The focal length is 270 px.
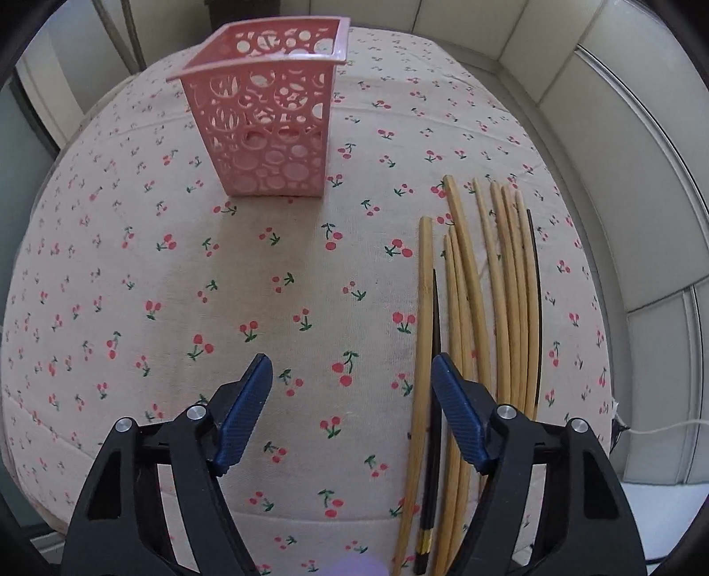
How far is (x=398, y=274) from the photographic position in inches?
6.44

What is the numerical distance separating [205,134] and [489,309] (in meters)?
0.203

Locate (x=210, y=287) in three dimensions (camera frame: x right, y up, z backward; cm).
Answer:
(-8.5, 0.1, -14.5)

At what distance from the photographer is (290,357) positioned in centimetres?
14.0

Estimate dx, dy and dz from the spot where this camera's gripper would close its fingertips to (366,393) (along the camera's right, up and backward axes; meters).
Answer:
(0.007, -0.021, -0.009)

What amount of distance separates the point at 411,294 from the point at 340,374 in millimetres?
62

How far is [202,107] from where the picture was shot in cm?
9.7

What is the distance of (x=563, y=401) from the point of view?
15.0 cm

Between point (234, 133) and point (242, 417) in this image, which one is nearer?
point (242, 417)

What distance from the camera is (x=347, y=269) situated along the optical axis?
160 mm

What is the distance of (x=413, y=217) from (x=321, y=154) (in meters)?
0.076

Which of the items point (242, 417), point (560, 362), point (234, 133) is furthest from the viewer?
point (560, 362)

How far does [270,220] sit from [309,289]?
2.09 inches

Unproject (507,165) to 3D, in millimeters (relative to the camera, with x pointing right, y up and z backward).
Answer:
(150, 121, -217)

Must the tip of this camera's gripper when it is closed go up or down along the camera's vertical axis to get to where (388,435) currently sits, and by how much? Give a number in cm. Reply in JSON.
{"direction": "down", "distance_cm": 4.5}

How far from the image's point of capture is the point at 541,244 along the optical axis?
191mm

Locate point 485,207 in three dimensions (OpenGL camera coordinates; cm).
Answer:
(10.4, 6.5, -19.2)

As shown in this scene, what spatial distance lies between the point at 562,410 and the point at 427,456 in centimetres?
11.9

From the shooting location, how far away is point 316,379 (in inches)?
5.45

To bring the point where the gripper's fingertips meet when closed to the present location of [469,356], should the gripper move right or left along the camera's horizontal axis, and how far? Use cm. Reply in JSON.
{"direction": "right", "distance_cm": 7.0}

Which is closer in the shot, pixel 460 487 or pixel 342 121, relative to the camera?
pixel 460 487

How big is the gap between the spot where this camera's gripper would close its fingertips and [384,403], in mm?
33

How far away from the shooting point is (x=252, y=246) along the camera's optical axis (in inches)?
6.18

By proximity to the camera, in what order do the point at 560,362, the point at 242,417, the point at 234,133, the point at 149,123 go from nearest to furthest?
the point at 242,417 → the point at 234,133 → the point at 560,362 → the point at 149,123

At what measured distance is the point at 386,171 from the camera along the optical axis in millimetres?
189

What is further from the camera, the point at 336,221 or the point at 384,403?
the point at 336,221

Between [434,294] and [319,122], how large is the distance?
0.383 feet
